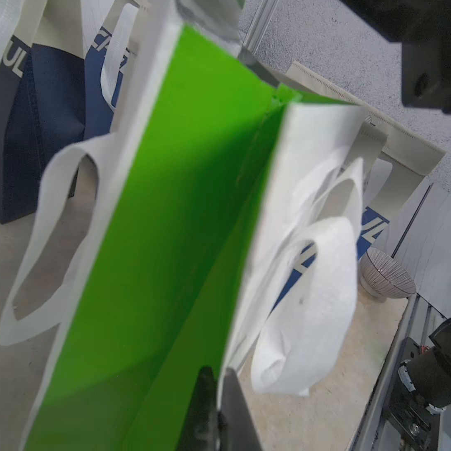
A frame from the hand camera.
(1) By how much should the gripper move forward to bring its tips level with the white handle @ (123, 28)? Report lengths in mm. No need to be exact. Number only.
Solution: 364
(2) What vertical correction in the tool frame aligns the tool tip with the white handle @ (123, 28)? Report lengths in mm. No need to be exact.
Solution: up: 131
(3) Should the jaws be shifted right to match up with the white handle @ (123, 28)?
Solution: no
